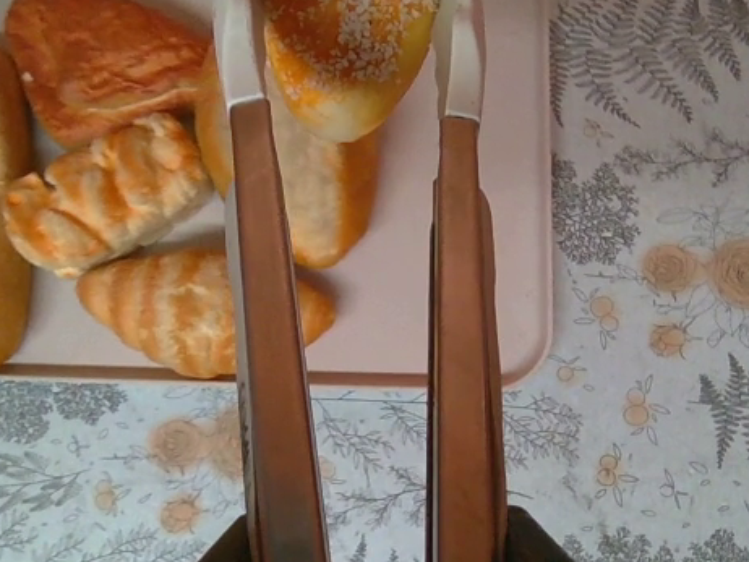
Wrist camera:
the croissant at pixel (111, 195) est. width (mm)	59
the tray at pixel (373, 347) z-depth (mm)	352
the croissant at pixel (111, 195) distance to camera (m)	0.33
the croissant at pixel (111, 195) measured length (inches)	4
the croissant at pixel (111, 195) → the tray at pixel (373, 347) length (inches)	6
